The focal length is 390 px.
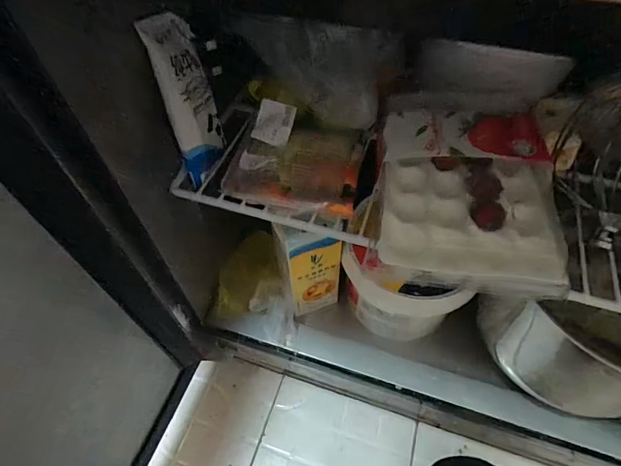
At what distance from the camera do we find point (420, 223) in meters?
0.339

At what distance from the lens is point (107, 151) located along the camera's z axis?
1.057ft

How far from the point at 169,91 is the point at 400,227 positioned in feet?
0.794

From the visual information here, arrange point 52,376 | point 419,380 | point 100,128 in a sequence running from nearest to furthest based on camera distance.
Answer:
point 52,376 → point 100,128 → point 419,380

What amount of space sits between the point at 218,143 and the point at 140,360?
0.250m

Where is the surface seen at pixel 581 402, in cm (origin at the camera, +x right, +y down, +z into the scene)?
(30.0, 18.7, 43.1)

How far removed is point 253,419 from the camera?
69.1cm

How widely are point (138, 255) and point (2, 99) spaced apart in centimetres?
18.8

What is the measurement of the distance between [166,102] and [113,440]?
353 millimetres

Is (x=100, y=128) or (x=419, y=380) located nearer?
(x=100, y=128)

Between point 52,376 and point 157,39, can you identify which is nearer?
point 52,376

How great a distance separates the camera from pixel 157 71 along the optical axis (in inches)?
13.48

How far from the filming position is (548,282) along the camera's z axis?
0.305m

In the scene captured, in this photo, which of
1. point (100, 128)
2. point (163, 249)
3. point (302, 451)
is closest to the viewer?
point (100, 128)

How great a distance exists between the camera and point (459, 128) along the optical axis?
36.1 centimetres

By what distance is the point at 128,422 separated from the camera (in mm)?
428

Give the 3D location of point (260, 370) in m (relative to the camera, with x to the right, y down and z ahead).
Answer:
(-0.095, 0.262, 0.737)

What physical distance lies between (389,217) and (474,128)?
11.9 centimetres

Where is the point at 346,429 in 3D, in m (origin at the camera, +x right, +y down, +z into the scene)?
(0.063, 0.344, 0.678)

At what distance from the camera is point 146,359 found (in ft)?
1.415

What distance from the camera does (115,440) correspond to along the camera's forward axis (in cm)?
41.2

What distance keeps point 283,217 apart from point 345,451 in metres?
0.482

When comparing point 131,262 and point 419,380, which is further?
point 419,380
